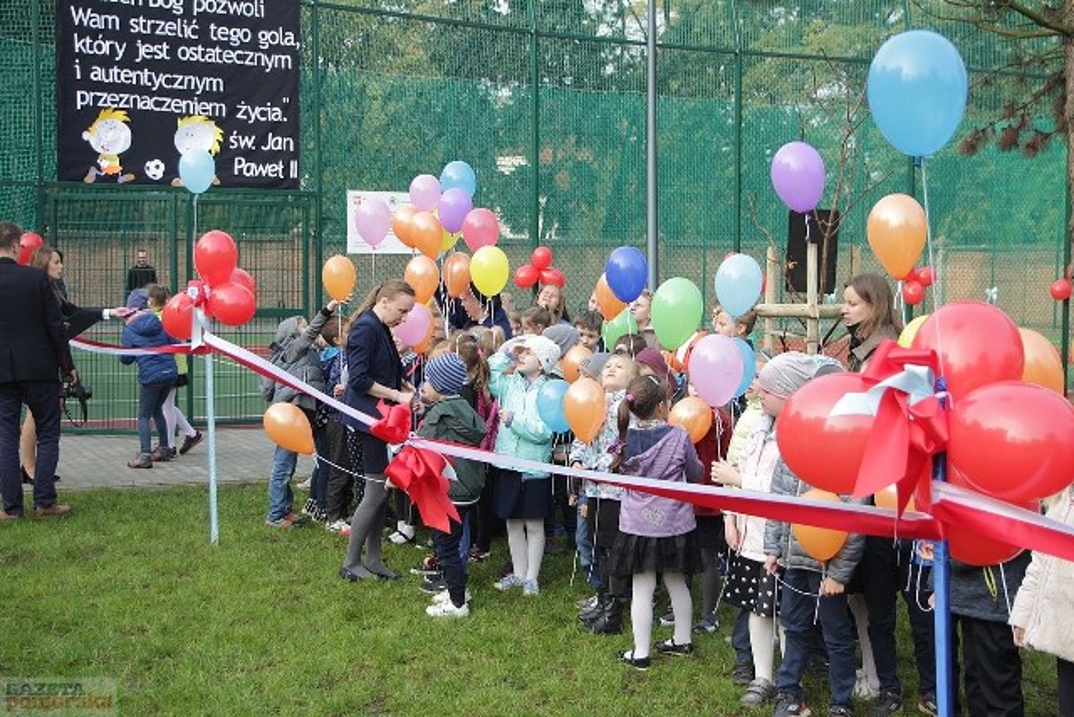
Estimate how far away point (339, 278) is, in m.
7.934
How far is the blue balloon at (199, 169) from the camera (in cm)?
797.7
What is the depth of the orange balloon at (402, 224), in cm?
823.4
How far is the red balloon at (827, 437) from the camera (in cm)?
282.4
